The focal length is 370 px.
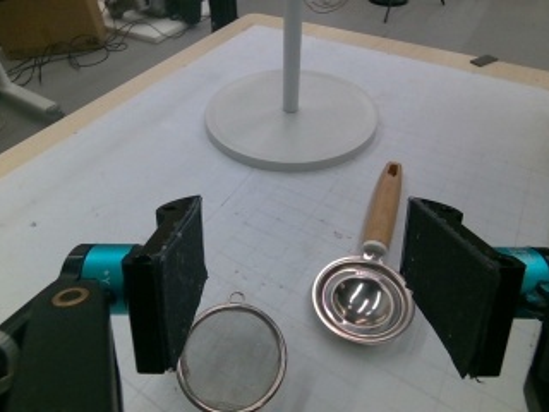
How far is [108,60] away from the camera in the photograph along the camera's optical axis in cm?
194.7

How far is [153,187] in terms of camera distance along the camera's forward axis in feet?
1.239

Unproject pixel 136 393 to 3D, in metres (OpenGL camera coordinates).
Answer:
(-0.090, -0.123, -0.241)

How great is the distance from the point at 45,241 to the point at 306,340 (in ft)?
0.810

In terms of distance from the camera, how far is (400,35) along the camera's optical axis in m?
2.120

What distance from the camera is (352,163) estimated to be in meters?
0.400

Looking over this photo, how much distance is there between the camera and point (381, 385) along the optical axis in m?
0.244

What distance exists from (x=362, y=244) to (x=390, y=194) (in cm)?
6.5

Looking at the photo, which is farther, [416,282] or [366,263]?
[366,263]

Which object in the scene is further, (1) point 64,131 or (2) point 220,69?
(2) point 220,69

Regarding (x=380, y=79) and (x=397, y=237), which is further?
(x=380, y=79)

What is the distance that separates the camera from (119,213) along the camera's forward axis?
35.3cm

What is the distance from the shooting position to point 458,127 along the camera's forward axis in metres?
0.446

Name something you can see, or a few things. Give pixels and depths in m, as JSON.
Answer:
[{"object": "strainer", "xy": [234, 357], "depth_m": 0.257}]

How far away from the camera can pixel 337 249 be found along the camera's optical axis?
1.056 ft

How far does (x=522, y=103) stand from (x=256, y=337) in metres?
0.458

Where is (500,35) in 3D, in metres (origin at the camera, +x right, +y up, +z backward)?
(1.268, 0.961, -2.100)

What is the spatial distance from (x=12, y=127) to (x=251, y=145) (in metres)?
1.617
